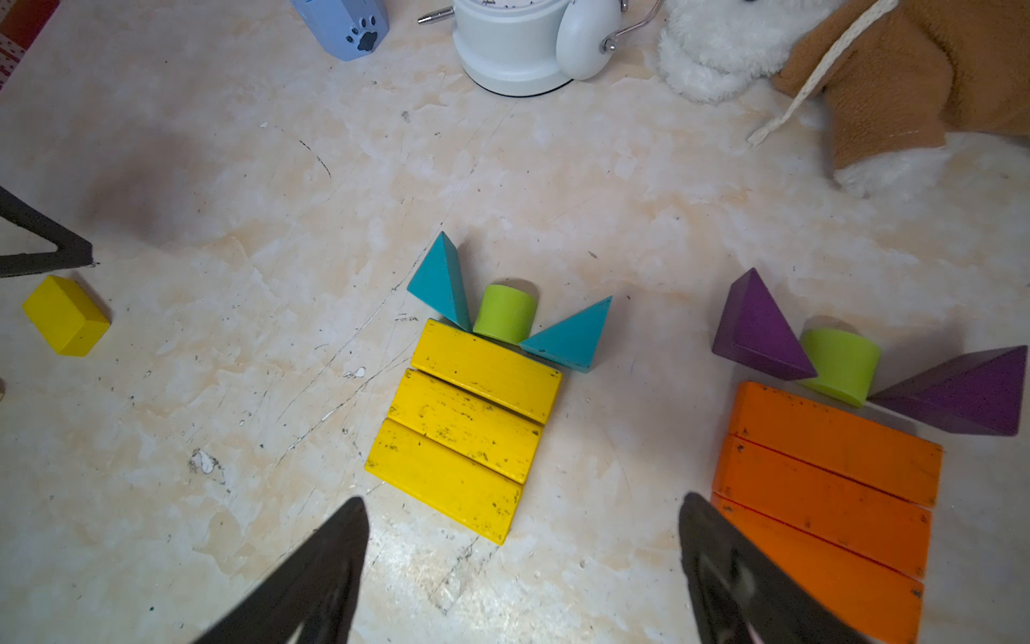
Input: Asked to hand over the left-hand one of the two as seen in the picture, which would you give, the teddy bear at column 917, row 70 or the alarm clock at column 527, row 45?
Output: the alarm clock
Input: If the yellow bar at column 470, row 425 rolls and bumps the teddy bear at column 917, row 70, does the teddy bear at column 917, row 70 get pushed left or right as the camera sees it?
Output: right
